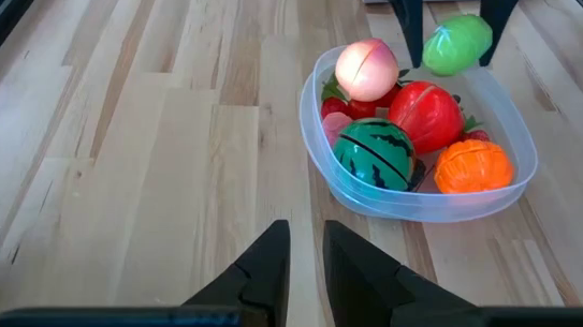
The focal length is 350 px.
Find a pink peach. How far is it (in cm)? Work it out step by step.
Position in the image: (366, 70)
Edges: (338, 84), (394, 56)
Size in the image = sqrt((394 - 338)^2 + (84 - 56)^2) = 63 px
Physical size ≈ 4.9 cm
Depth = focal length * physical size / size in the image = 350 * 4.9 / 63 = 27.2 cm
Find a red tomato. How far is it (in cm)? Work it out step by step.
Position in the image: (427, 113)
Edges: (403, 87), (450, 143)
Size in the image = sqrt((450 - 403)^2 + (143 - 87)^2) = 73 px
Physical size ≈ 5.6 cm
Depth = focal length * physical size / size in the image = 350 * 5.6 / 73 = 26.8 cm
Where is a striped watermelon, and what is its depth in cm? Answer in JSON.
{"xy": [375, 152], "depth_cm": 23.8}
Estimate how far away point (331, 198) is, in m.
0.281
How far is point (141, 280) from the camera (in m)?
0.236
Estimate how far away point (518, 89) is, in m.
0.369
